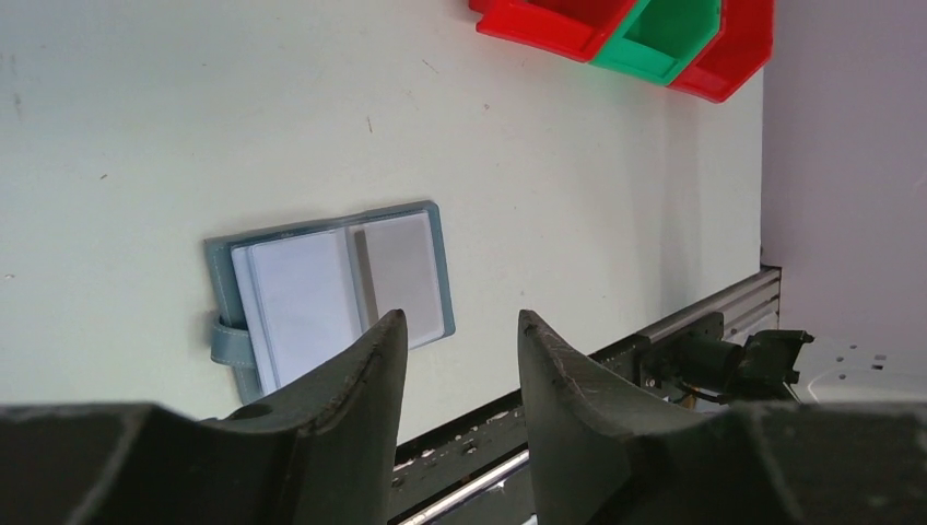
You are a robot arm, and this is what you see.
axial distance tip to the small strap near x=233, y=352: 50 millimeters
